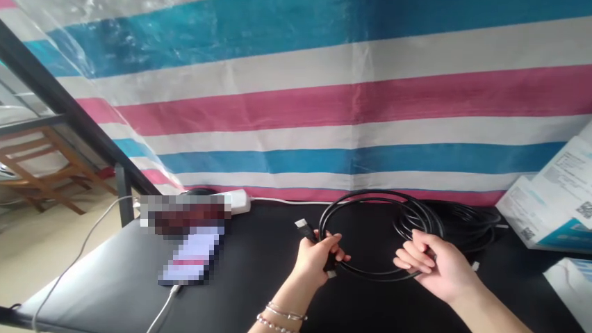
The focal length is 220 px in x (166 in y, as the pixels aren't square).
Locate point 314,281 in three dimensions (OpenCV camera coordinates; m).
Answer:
(0.024, 0.197, 0.250)

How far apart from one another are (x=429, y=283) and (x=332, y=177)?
304mm

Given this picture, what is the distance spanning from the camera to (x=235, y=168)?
51.9 cm

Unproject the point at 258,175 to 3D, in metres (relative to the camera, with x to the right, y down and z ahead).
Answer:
(-0.089, 0.031, 0.526)

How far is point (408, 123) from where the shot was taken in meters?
0.37

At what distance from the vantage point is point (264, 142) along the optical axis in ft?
1.44

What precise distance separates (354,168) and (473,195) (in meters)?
0.27

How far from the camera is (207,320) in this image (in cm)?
27.0

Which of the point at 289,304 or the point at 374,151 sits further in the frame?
the point at 374,151

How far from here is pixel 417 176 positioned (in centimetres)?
43.6

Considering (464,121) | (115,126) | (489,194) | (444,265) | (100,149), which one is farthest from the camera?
(115,126)

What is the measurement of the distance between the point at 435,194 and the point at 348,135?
0.26 meters

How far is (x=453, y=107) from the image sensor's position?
0.35 m

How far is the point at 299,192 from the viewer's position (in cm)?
52.4

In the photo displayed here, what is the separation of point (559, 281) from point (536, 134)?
0.28 meters

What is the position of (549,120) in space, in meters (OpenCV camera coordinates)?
(0.363, -0.087, 0.314)

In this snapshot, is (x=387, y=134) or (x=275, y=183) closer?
(x=387, y=134)

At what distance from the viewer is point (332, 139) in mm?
406

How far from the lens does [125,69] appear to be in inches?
15.40

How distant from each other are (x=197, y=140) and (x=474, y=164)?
53.9cm

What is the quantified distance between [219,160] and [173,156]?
11.2cm

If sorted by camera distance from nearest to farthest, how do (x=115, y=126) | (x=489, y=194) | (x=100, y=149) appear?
1. (x=489, y=194)
2. (x=100, y=149)
3. (x=115, y=126)

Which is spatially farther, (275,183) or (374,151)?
(275,183)
